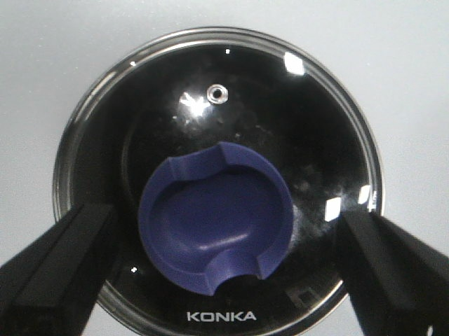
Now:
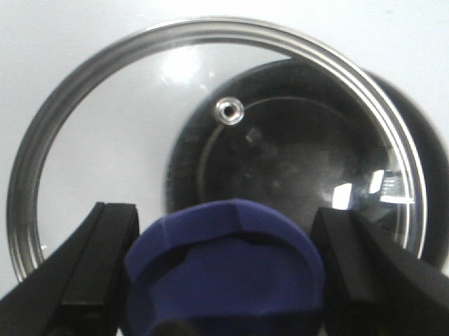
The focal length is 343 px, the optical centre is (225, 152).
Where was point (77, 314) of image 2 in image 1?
on the gripper
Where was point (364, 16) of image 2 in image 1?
out of view
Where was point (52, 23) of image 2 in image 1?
out of view
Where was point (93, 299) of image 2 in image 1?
on the gripper
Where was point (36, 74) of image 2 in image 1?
out of view
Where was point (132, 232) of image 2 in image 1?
on the gripper
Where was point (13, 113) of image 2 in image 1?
out of view
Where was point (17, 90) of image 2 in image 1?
out of view
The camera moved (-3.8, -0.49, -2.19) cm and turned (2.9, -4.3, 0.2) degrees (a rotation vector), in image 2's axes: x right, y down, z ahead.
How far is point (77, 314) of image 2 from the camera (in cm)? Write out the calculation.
Same point in image 1: it moves with the camera, so can't triangulate
Depth ≈ 7.1 cm
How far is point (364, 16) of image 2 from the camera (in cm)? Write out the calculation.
Same point in image 1: out of view, so can't triangulate
Depth ≈ 27.7 cm
